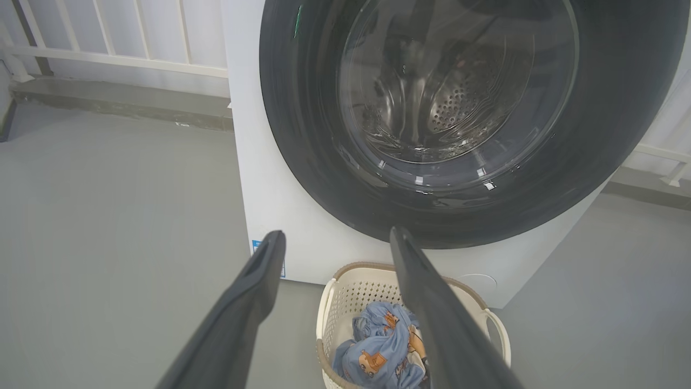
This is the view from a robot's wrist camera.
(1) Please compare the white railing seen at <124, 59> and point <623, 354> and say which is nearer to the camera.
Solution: Point <623, 354> is nearer.
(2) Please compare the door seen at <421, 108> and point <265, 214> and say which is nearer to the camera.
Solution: The door seen at <421, 108> is nearer.
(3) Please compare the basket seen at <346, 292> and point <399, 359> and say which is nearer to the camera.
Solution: Point <399, 359> is nearer.
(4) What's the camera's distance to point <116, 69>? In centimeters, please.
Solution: 119.2 cm.
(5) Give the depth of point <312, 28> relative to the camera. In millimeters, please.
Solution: The depth is 296 mm.
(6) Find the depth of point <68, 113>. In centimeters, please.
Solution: Close to 117.1 cm.
